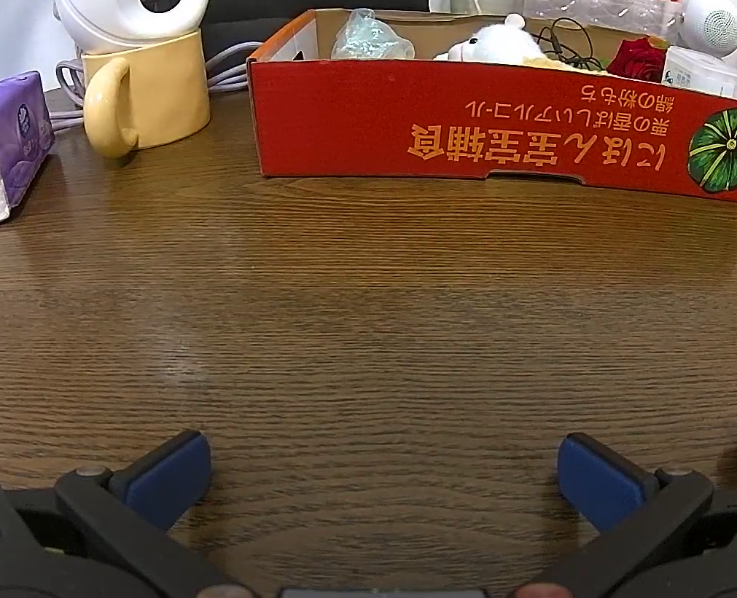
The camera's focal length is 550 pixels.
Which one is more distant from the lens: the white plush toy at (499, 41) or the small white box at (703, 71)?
My answer is the white plush toy.
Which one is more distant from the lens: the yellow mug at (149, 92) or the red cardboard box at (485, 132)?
My answer is the yellow mug.
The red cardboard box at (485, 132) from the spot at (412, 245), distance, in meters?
That's roughly 0.09 m.
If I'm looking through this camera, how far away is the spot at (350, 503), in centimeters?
It's 14 cm away.
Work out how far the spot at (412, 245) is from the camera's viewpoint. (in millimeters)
The depth is 248 mm.
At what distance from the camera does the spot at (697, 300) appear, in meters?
It's roughly 0.21 m from the lens.
